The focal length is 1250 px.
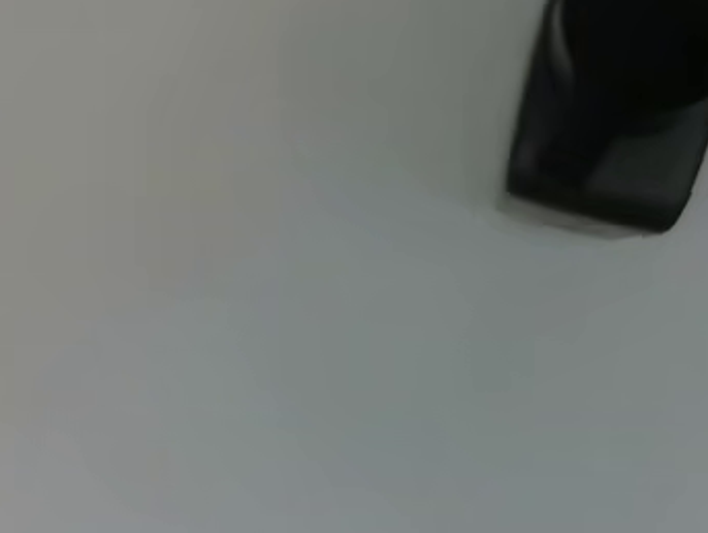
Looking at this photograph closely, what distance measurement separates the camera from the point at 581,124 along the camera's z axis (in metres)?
0.23

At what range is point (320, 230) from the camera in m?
0.35

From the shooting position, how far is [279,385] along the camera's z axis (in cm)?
34.9

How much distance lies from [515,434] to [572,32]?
0.16 m

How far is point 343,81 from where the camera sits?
0.35m

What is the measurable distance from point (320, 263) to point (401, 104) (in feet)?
0.16

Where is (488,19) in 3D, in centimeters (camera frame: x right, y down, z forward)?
(3.6, -6.6, 34.2)

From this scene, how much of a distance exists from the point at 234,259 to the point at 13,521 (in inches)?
3.84

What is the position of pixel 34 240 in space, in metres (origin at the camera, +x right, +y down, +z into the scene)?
(-0.088, -0.007, 0.355)

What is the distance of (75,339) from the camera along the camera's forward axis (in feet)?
1.16

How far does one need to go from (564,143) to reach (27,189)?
0.582ft

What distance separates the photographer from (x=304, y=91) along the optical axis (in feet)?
1.14

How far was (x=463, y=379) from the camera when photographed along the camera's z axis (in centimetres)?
34.5

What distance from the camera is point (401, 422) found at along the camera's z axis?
1.137 feet

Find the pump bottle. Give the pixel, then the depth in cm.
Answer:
[638, 48], 20.4 cm
